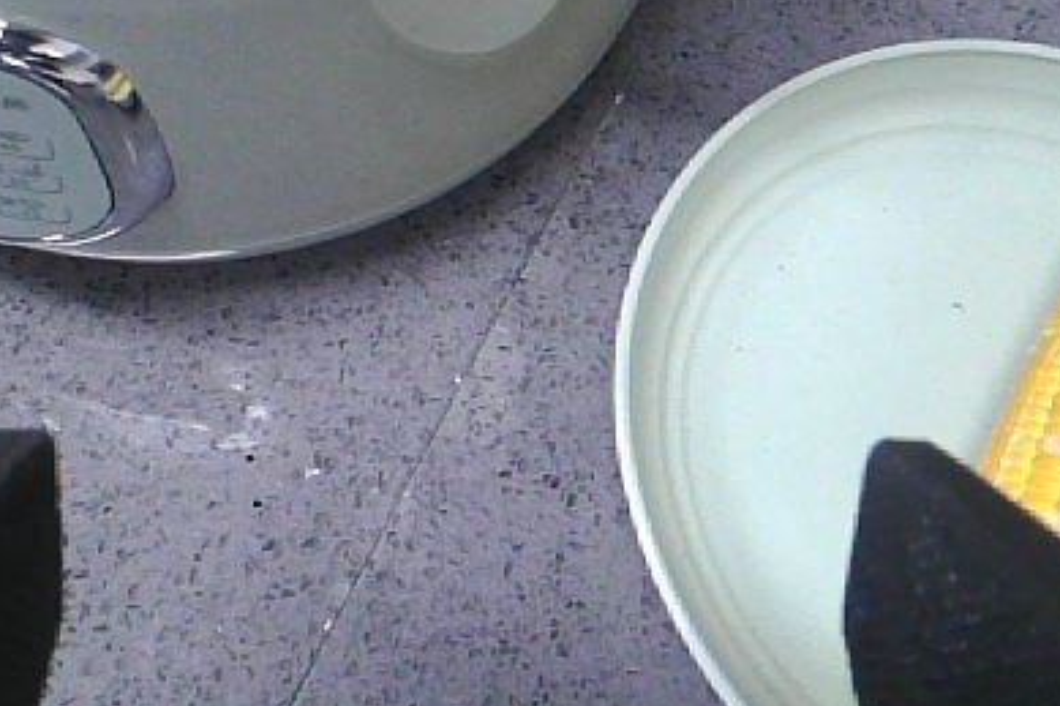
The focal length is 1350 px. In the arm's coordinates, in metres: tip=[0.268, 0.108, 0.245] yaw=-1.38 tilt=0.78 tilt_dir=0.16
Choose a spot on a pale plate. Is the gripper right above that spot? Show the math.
Pale plate: pixel (854, 265)
Spot straight below the gripper: (422, 685)
Gap right in the picture ≈ 0.104 m
Gap up in the picture ≈ 0.100 m
Picture right, in the arm's axes = (cos(yaw), sin(yaw)) = (cos(-1.38), sin(-1.38)) = (0.190, -0.982)
Picture up, in the arm's axes = (-sin(yaw), cos(yaw)) = (0.982, 0.190)
Move = gap right * picture right + gap up * picture up = 0.104 * (0.190, -0.982) + 0.100 * (0.982, 0.190) = (0.118, -0.083) m
Target = tip + move = (0.268, 0.108) + (0.118, -0.083) = (0.386, 0.025) m
Distance to move = sqrt(0.118^2 + (-0.083)^2) = 0.144 m
Lined up (within 0.02 m)? 0.144 >= 0.02, so no
